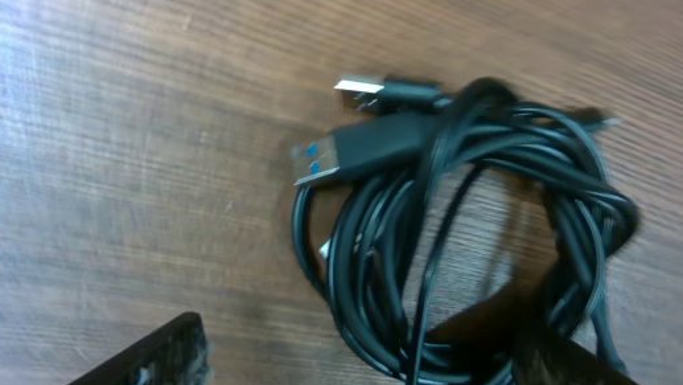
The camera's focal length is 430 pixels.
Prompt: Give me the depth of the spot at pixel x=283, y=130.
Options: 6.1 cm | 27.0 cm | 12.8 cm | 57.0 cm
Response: 12.8 cm

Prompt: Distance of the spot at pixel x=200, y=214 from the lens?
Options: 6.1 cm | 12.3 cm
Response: 12.3 cm

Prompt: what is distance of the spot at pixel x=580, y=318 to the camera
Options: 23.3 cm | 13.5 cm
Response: 13.5 cm

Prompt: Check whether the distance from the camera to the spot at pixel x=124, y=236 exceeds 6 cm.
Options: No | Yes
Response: Yes

